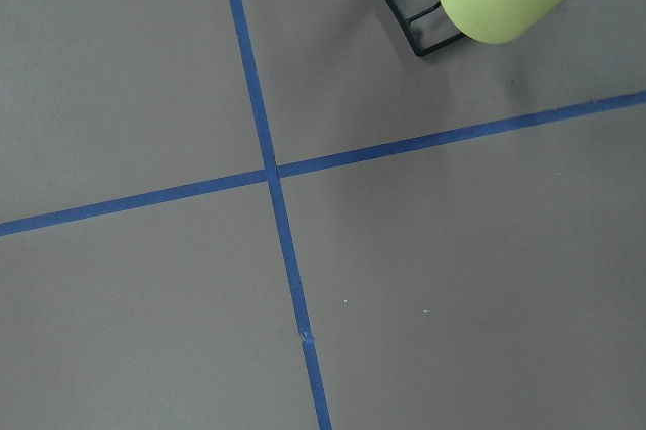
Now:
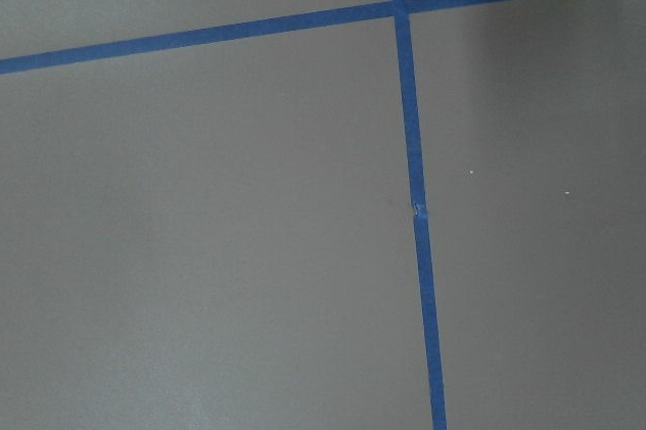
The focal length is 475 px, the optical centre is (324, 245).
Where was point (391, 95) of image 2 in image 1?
[272, 244]
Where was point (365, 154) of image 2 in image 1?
[255, 294]
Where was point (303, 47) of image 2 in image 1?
[194, 210]
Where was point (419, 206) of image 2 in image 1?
[305, 333]
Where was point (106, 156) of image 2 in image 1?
[27, 315]
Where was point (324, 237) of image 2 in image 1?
[227, 368]
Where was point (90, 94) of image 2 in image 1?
[10, 262]
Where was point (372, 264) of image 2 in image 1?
[271, 386]
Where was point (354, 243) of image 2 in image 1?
[253, 370]
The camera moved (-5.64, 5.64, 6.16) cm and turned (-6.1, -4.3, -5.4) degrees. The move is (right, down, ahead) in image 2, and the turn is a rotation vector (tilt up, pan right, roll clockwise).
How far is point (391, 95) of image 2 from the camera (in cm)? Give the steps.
Same point in image 1: (272, 244)
Lens distortion: small
Corrected for the turn = (272, 244) rotated by (6.1, 4.3, 5.4) degrees = (310, 190)
Parallax in y = 190 - 95 = 95 px
Pixels from centre = 190 - 245 = -55 px
Depth = (focal length · move down - pixels from centre · move ahead) / parallax = (475 · 5.64 - (-55) · 6.16) / 95 = (2679 - (-338.8)) / 95 = 3017.8 / 95 = 31.8 cm
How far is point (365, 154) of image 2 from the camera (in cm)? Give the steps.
Same point in image 1: (255, 294)
Lens distortion: small
Corrected for the turn = (255, 294) rotated by (6.1, 4.3, 5.4) degrees = (289, 238)
Parallax in y = 238 - 154 = 84 px
Pixels from centre = 238 - 245 = -7 px
Depth = (focal length · move down - pixels from centre · move ahead) / parallax = (475 · 5.64 - (-7) · 6.16) / 84 = (2679 - (-43.12)) / 84 = 2722.12 / 84 = 32.4 cm
